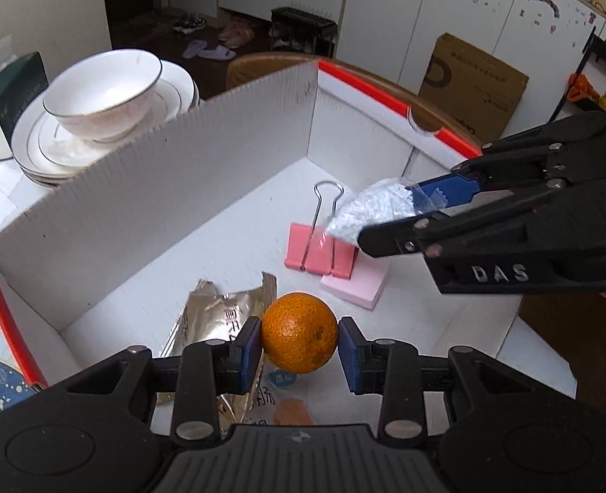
In this picture, how far from the camera is the round orange mandarin? about 5.4 inches
